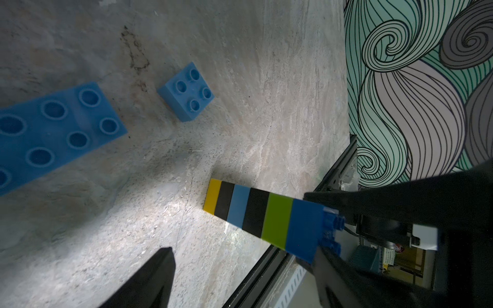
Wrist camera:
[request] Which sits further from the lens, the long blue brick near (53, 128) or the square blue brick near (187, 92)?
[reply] the square blue brick
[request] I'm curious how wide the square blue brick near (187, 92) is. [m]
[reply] 0.036 m
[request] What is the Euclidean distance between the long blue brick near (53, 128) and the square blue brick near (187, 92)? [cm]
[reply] 8.0 cm
